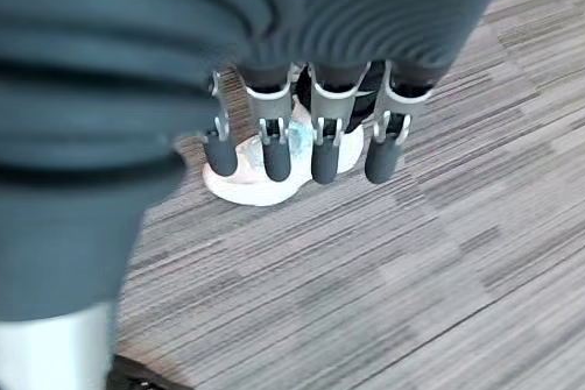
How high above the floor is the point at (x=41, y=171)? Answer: It's 51.9 cm up.
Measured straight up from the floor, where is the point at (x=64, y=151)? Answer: It's 52.0 cm up.
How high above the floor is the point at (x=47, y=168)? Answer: Its height is 51.9 cm.
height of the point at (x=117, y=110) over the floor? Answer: It's 52.2 cm up.
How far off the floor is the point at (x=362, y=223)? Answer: Its height is 0.0 cm.
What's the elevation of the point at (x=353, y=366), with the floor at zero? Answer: Its height is 0.0 cm.
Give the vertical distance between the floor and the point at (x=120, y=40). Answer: Its height is 52.8 cm.
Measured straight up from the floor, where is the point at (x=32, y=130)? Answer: Its height is 52.3 cm.
